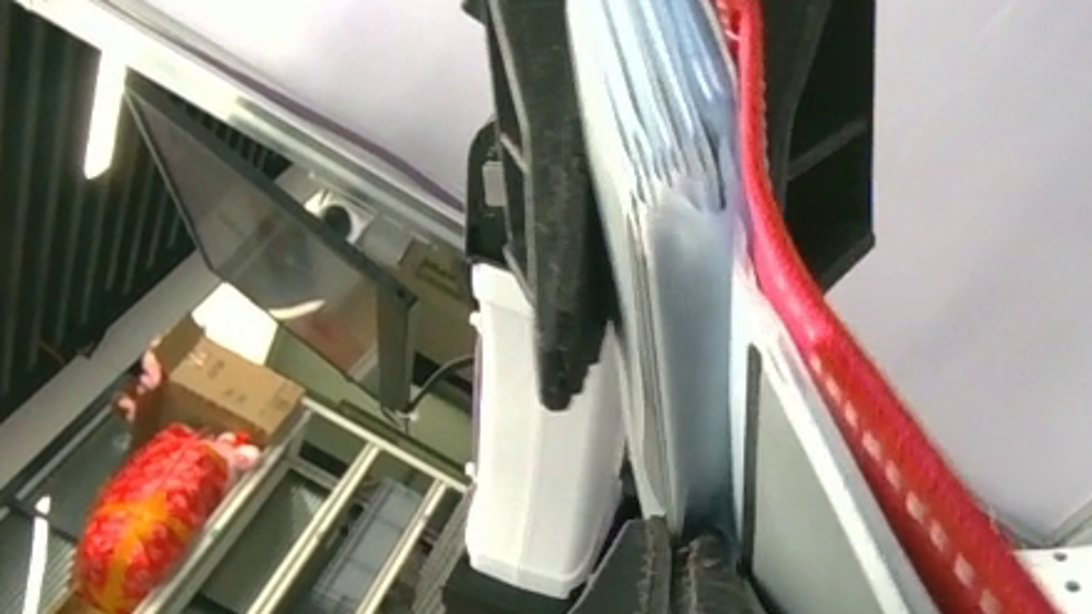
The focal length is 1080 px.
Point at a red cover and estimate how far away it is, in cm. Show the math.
Pixel: (165, 488)
Opposite edges: (90, 604), (200, 436)
Size in pixels = sqrt((200 - 90)^2 + (604 - 436)^2) = 201 px
True size: about 69.3 cm
Distance from the camera = focal length * true size / size in pixels = 1080 * 69.3 / 201 = 372.4 cm
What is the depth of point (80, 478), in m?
4.169
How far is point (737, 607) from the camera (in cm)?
10.6
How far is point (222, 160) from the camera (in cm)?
60.4
